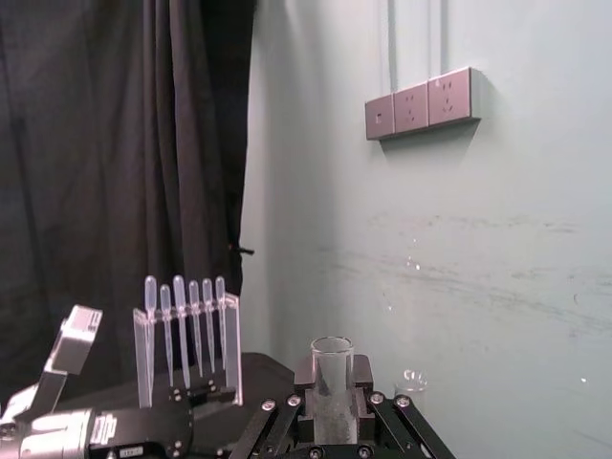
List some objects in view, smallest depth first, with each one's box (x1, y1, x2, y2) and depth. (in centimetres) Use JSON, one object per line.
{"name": "plastic dropper pipette", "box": [144, 275, 158, 403], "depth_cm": 54.6}
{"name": "plastic dropper pipette", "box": [160, 284, 174, 387], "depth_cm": 57.1}
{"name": "plastic dropper pipette", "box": [215, 276, 227, 369], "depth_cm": 63.5}
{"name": "clear plastic pipette rack", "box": [133, 276, 243, 407], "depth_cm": 65.0}
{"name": "pink wall socket", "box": [428, 68, 478, 125], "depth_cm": 68.5}
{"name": "pink wall socket", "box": [394, 82, 428, 133], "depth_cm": 76.2}
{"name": "pink wall socket", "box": [365, 95, 395, 140], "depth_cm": 83.5}
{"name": "black curtain", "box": [0, 0, 254, 401], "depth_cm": 111.7}

